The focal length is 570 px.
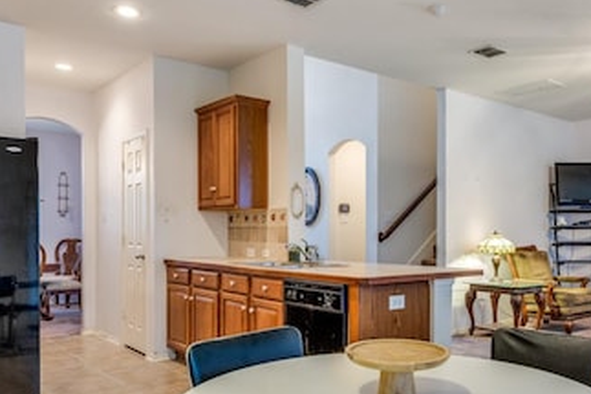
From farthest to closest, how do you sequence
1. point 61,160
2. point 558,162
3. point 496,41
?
point 61,160 > point 558,162 > point 496,41

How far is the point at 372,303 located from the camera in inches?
125

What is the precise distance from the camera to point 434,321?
3.47 metres

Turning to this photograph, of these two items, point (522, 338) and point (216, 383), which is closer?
point (216, 383)

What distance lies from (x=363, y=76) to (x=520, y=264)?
308 centimetres

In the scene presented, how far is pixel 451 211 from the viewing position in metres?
6.20

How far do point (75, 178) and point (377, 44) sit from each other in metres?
6.74

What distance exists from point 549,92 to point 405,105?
2412mm

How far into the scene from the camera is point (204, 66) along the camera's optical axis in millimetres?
5584

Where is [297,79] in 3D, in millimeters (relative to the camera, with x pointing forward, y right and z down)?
(4793, 40, -947)

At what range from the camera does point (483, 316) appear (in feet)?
21.0

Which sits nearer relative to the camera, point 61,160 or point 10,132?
point 10,132

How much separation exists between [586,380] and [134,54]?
4.62 meters

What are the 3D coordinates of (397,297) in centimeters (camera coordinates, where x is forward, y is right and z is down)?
(330, 61, 60)

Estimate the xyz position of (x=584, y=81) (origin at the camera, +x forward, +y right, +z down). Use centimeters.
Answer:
(554, 295, -118)

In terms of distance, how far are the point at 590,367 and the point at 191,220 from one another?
426cm

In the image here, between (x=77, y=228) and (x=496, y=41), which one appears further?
(x=77, y=228)

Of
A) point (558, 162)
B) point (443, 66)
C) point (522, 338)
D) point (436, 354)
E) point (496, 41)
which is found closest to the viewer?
point (436, 354)

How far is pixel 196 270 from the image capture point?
15.6 ft

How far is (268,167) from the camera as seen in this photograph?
4914mm

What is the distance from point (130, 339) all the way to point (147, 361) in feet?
1.95

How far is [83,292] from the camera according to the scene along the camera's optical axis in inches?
259

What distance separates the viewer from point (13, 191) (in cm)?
384
